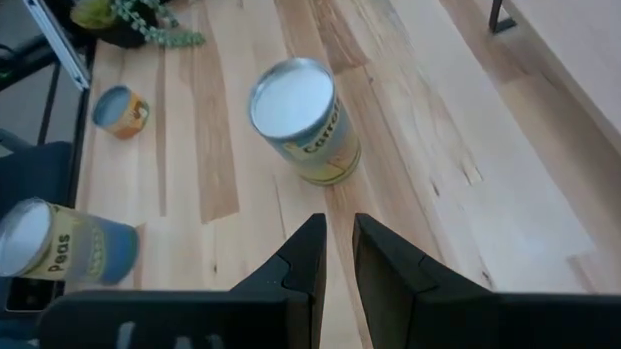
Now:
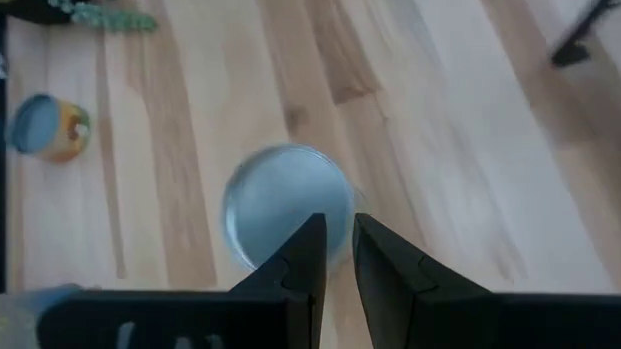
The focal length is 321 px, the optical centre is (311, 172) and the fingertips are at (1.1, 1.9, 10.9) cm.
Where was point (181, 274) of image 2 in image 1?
[211, 205]
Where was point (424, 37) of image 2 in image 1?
[397, 22]
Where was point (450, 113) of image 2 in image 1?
[419, 71]
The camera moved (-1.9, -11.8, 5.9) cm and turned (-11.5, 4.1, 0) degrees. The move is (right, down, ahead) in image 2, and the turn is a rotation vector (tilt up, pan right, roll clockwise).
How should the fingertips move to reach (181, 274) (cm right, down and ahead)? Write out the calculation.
In image 1: (211, 205)
Lens distortion: small
With the camera's turn undone = (211, 205) rotated by (11.5, -4.1, 0) degrees = (185, 140)
Disparity in y = 140 − 274 = -134 px
Pixels from centre = 140 − 172 = -32 px
Depth = (focal length × move down − pixels from centre × move ahead) ÷ disparity = (321 × (-11.8) − (-32) × 5.9) ÷ (-134) = (-3787.8 − (-188.8)) ÷ (-134) = -3599 ÷ (-134) = 26.9 cm
Right of the camera = (x − centre x) × depth ÷ focal length = (181 − 311) × 26.9 ÷ 321 = -10.9 cm
Down from the camera = (y − centre y) × depth ÷ focal length = (274 − 172) × 26.9 ÷ 321 = 8.5 cm
From the fingertips = (right, down, depth) − fingertips = (-10.9, 8.5, 26.9) − (1.1, 1.9, 10.9) = (-12.0, 6.6, 16.0) cm
Is that point where the fingertips would close? no
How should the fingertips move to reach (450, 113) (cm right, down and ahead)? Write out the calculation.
In image 1: (419, 71)
Lens distortion: small
With the camera's turn undone = (419, 71) rotated by (11.5, -4.1, 0) degrees = (402, -2)
Disparity in y = -2 − 113 = -115 px
Pixels from centre = -2 − 172 = -174 px
Depth = (focal length × move down − pixels from centre × move ahead) ÷ disparity = (321 × (-11.8) − (-174) × 5.9) ÷ (-115) = (-3787.8 − (-1026.6)) ÷ (-115) = -2761.2 ÷ (-115) = 24.0 cm
Right of the camera = (x − centre x) × depth ÷ focal length = (450 − 311) × 24.0 ÷ 321 = 10.4 cm
Down from the camera = (y − centre y) × depth ÷ focal length = (113 − 172) × 24.0 ÷ 321 = -4.4 cm
From the fingertips = (right, down, depth) − fingertips = (10.4, -4.4, 24.0) − (1.1, 1.9, 10.9) = (9.3, -6.3, 13.1) cm
Is that point where the fingertips would close? no
